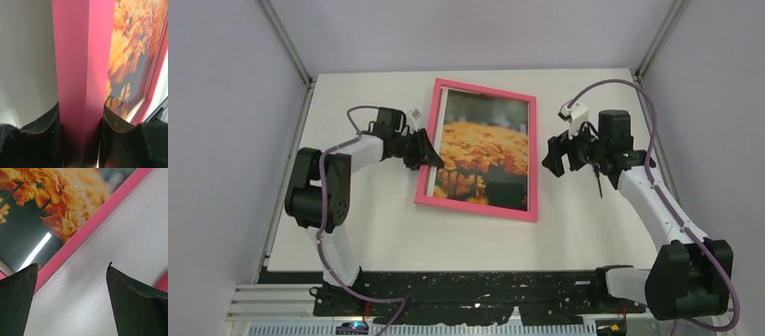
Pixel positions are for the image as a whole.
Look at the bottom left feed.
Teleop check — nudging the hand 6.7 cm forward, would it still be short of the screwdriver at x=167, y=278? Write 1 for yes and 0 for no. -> 0
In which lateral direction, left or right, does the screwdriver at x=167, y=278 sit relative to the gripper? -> Right
